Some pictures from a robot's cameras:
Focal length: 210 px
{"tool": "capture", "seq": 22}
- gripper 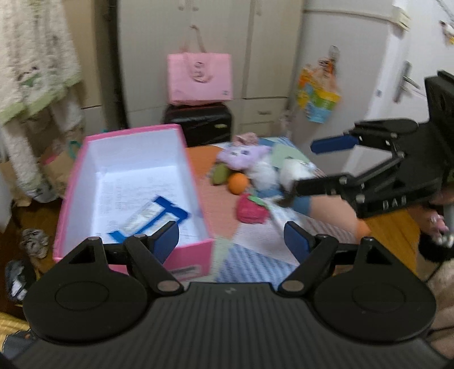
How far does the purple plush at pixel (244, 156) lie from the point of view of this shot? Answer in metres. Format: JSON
{"result_m": 0.425}
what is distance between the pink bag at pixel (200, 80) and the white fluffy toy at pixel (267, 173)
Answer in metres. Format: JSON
{"result_m": 0.722}
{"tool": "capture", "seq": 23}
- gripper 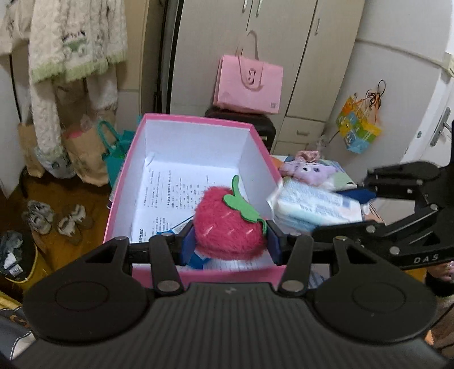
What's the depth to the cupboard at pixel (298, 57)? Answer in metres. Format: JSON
{"result_m": 0.981}
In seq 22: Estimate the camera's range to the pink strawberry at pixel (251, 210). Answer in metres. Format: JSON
{"result_m": 0.375}
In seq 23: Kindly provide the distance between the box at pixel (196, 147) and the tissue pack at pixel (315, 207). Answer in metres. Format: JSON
{"result_m": 0.283}
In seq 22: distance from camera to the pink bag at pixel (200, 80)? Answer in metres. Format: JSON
{"result_m": 0.950}
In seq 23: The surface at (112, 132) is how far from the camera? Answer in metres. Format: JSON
{"result_m": 0.961}
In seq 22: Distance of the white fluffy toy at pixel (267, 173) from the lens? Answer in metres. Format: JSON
{"result_m": 0.437}
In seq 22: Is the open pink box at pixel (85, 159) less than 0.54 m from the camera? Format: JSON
{"result": true}
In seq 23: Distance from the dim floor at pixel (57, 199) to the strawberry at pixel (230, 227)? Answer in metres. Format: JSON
{"result_m": 1.333}
